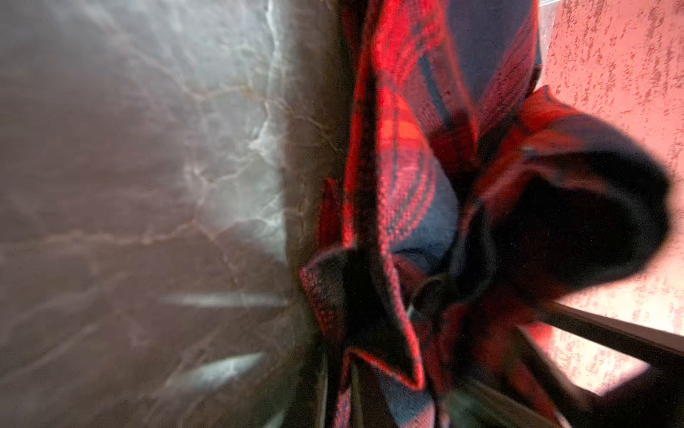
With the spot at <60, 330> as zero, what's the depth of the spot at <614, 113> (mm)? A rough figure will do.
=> 449
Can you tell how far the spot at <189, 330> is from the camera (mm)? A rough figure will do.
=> 61
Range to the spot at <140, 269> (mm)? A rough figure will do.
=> 51
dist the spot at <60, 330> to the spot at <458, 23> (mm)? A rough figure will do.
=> 119
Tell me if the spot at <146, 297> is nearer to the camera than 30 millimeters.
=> No.
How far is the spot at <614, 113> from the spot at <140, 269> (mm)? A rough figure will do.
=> 777
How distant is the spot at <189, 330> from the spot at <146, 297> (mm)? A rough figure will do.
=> 14
